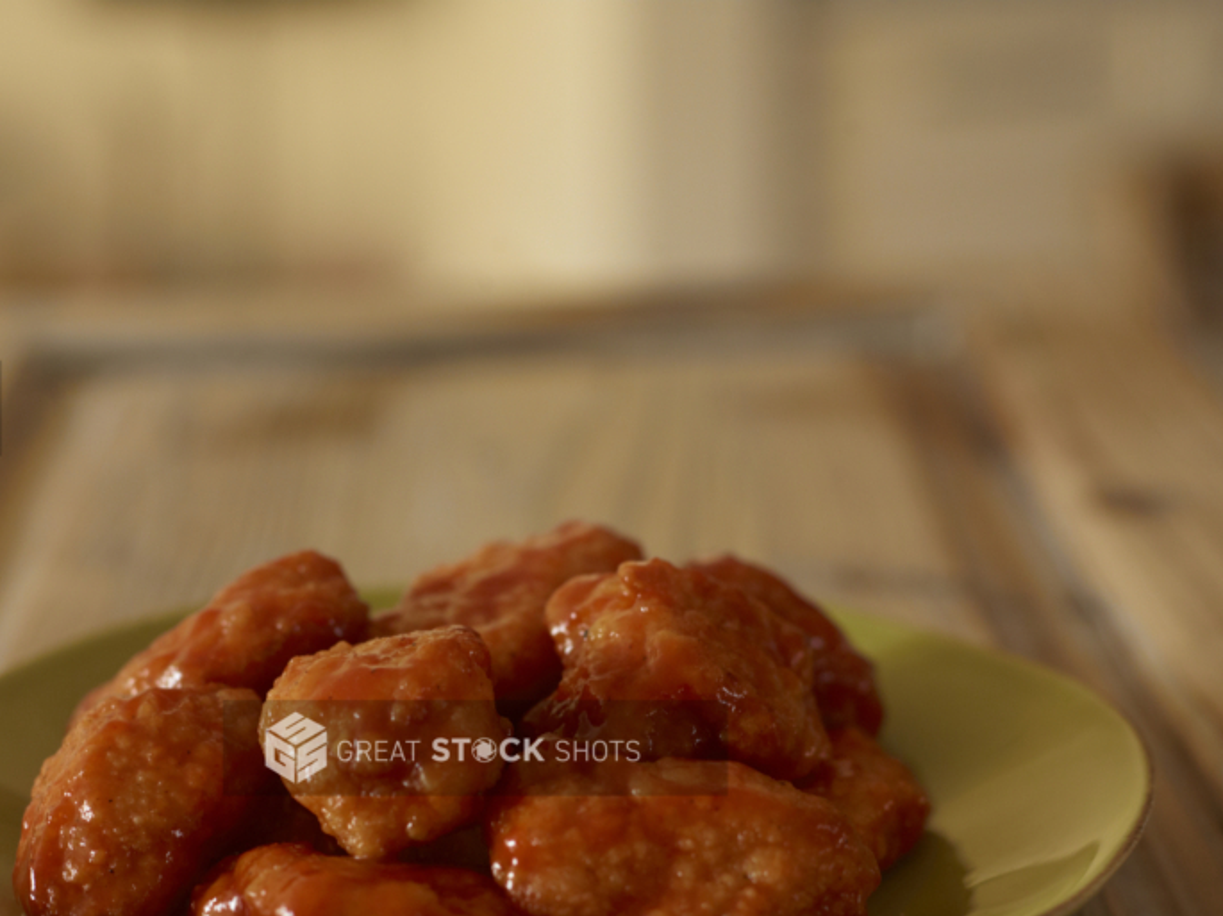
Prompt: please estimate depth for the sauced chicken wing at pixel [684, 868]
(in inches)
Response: 18.5 in

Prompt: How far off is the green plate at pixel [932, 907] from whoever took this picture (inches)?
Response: 19.9 in

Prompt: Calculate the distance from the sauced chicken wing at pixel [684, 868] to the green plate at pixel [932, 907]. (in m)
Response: 0.060 m

